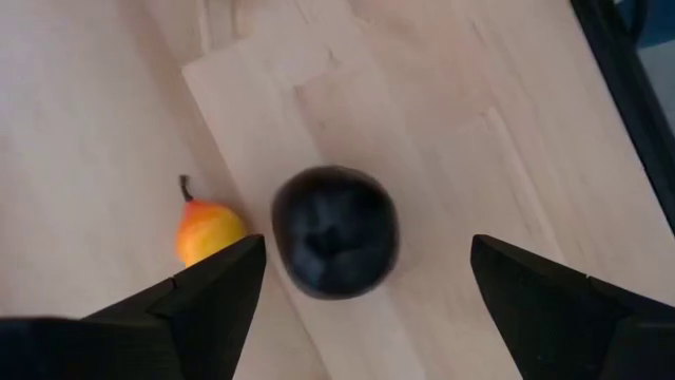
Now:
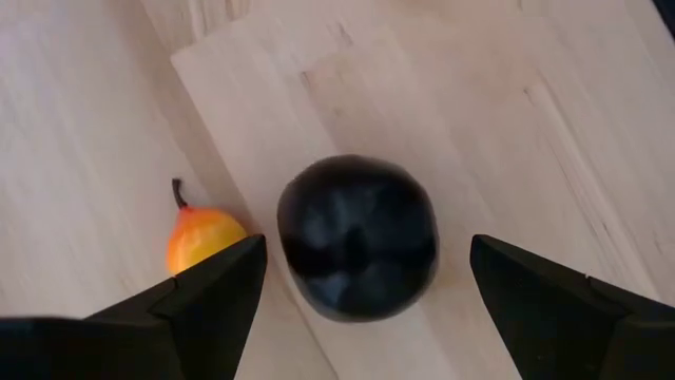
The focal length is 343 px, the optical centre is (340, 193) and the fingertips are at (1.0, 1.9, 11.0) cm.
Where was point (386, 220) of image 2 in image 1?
[357, 221]
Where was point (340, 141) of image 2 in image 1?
[323, 149]
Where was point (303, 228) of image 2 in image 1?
[291, 225]
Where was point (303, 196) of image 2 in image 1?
[291, 199]
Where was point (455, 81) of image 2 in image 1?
[423, 103]
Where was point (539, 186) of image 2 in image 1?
[488, 194]
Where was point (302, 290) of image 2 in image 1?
[288, 273]
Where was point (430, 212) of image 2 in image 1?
[393, 214]
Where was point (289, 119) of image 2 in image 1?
[282, 127]
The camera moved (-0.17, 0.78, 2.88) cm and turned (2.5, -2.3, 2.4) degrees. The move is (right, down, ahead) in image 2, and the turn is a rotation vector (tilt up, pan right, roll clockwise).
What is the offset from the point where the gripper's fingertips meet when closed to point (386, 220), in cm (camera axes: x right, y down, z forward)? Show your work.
Same point in image 1: (357, 221)
Lens distortion: small
Without the rotation = (357, 221) rotated by (-2.5, 2.3, -2.4) degrees = (372, 235)
Parallax in y = 235 - 220 = 15 px
Pixels from centre = 235 - 193 = 42 px
Depth = (focal length × move down - pixels from centre × move ahead) / parallax = (343 × 0.78 - 42 × 2.88) / 15 = (267.54 - 120.96) / 15 = 146.58 / 15 = 9.8 cm
Right of the camera = (x - centre x) × depth / focal length = (386 - 340) × 9.8 / 343 = 1.3 cm
Down from the camera = (y - centre y) × depth / focal length = (220 - 193) × 9.8 / 343 = 0.8 cm
From the fingertips = (right, down, depth) - fingertips = (1.3, 0.8, 9.8) - (1.0, 1.9, 11.0) = (0.3, -1.1, -1.2) cm
Would closing now pinch that exact spot? maybe
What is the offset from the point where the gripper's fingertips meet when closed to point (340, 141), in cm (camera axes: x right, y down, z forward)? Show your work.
Same point in image 1: (323, 149)
Lens distortion: small
Without the rotation = (323, 149) rotated by (-2.5, 2.3, -2.4) degrees = (335, 165)
Parallax in y = 165 - 141 = 24 px
Pixels from centre = 165 - 193 = -28 px
Depth = (focal length × move down - pixels from centre × move ahead) / parallax = (343 × 0.78 - (-28) × 2.88) / 24 = (267.54 - (-80.64)) / 24 = 348.18 / 24 = 14.5 cm
Right of the camera = (x - centre x) × depth / focal length = (340 - 340) × 14.5 / 343 = 0.0 cm
Down from the camera = (y - centre y) × depth / focal length = (141 - 193) × 14.5 / 343 = -2.2 cm
From the fingertips = (right, down, depth) - fingertips = (0.0, -2.2, 14.5) - (1.0, 1.9, 11.0) = (-1.0, -4.1, 3.5) cm
Would closing now pinch that exact spot? no
